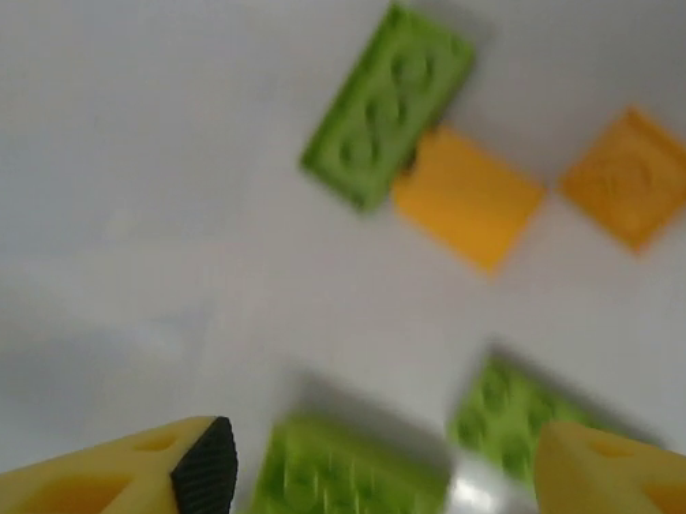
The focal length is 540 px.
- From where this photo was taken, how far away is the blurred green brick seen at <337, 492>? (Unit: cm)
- ~18.2 centimeters.
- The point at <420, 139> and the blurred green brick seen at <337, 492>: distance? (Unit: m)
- ~0.121 meters.
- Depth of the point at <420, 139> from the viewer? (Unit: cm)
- ~17.2 centimeters.
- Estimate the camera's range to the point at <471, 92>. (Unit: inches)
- ~6.9 inches.
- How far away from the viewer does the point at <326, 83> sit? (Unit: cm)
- ~19.4 centimeters.
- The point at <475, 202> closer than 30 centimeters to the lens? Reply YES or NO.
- YES.
